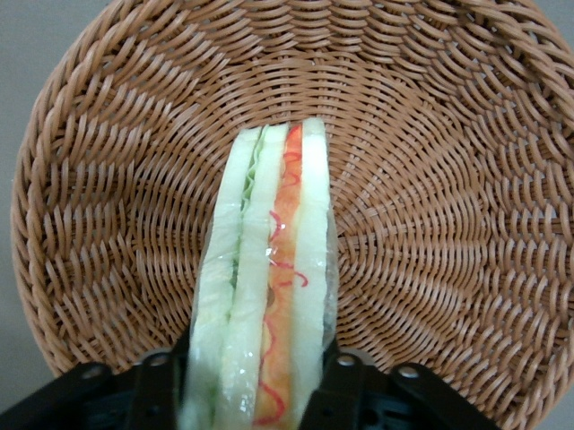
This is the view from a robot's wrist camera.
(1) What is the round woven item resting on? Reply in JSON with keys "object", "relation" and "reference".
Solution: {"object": "woven basket", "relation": "on", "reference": "grey surface"}
(2) Given pixel (546, 69) and pixel (210, 188), return the one farther from the camera.
Solution: pixel (210, 188)
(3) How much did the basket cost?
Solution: Can't tell from the photo.
(4) Is pixel (110, 276) nearer the camera than pixel (91, 396), or is it the reverse?
Solution: pixel (91, 396)
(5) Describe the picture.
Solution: A black gripper holds a plastic-wrapped, layered sandwich with white, green, orange and red parts over a round woven brown basket on a grey surface.
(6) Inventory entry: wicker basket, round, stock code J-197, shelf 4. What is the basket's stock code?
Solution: The basket's stock code is J-197.
(7) Can you tell how far pixel (538, 42) is from the camera? [centimeters]
Solution: 15.1
(8) Please report the distance between the lens and the sandwich at pixel (270, 296). [centimeters]
Solution: 12.3
